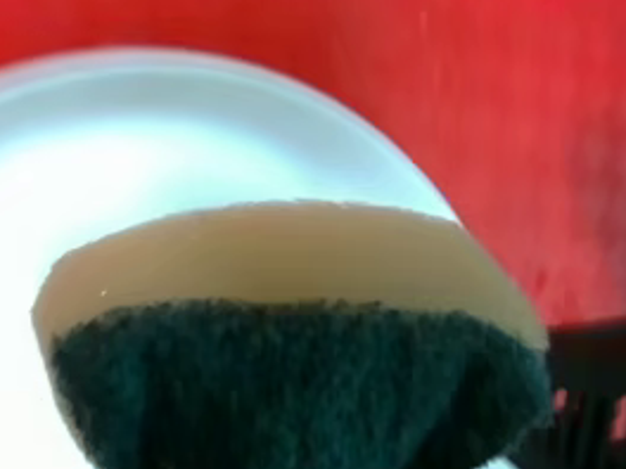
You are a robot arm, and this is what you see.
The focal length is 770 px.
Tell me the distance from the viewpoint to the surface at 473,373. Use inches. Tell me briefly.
The estimated depth of the surface at 473,373 from the camera is 3.1 in.
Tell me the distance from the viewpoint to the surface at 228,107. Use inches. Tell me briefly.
The estimated depth of the surface at 228,107 from the camera is 7.1 in.
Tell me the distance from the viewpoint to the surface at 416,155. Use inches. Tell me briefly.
The estimated depth of the surface at 416,155 from the camera is 8.4 in.
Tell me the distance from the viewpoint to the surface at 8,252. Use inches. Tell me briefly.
The estimated depth of the surface at 8,252 from the camera is 5.9 in.
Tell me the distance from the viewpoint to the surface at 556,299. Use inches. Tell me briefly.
The estimated depth of the surface at 556,299 from the camera is 9.6 in.
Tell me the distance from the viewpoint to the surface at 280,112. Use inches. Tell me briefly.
The estimated depth of the surface at 280,112 from the camera is 7.4 in.
